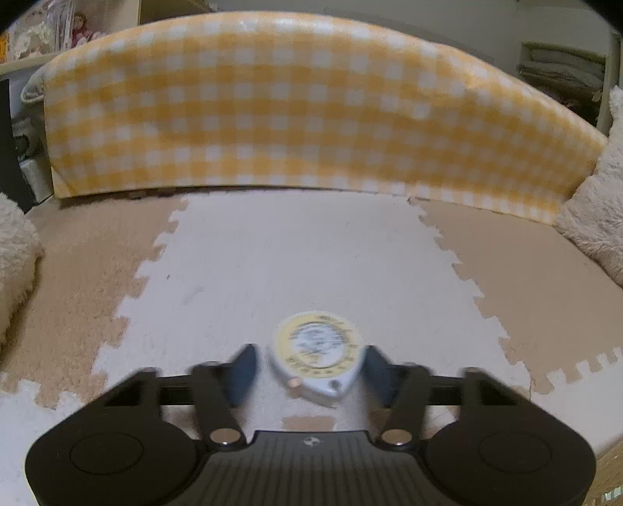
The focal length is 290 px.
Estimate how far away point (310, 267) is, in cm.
23.4
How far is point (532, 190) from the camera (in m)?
0.358
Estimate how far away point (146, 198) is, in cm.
32.2
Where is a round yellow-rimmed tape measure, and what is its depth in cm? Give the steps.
Position in the image: (316, 350)
Edge pixels: (274, 337), (358, 372)
Apparent size = sqrt((358 - 274)^2 + (372 - 337)^2) = 91 px
True size ≈ 5.0 cm
Depth = focal length * true size / apparent size = 290 * 5.0 / 91 = 15.9 cm
